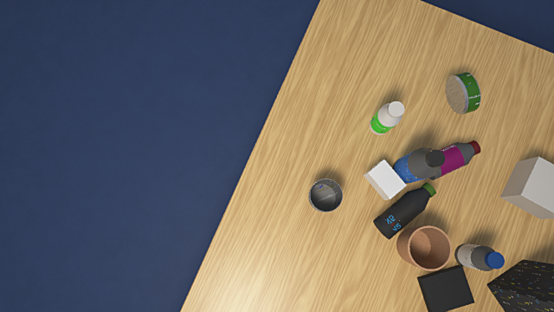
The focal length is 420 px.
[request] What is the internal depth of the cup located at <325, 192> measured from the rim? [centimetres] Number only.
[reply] 7.0
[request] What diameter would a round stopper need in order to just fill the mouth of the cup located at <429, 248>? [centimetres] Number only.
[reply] 7.6
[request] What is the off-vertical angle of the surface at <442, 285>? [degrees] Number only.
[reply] 90
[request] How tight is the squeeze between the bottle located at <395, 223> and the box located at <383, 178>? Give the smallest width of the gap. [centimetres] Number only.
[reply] 1.4
